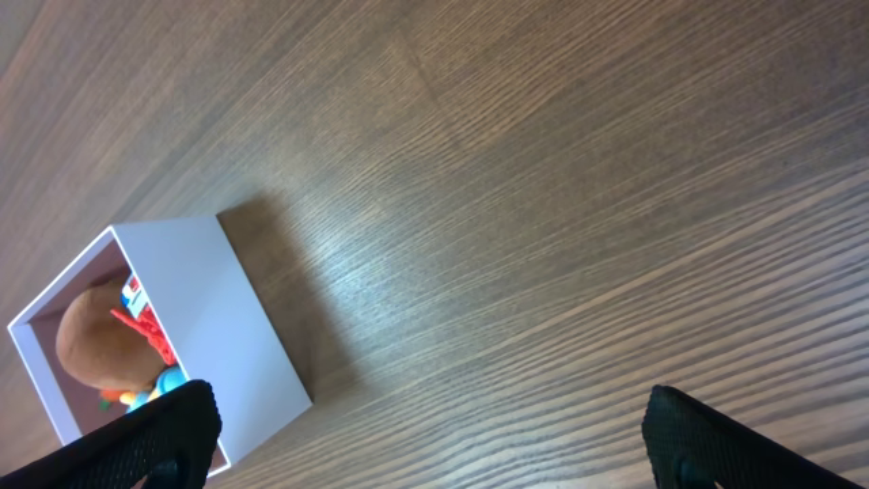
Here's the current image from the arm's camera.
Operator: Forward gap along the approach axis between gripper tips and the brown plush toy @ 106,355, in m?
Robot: 0.213 metres
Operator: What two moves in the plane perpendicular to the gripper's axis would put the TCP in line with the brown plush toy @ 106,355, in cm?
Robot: 26.6 centimetres to the left / 16.0 centimetres down
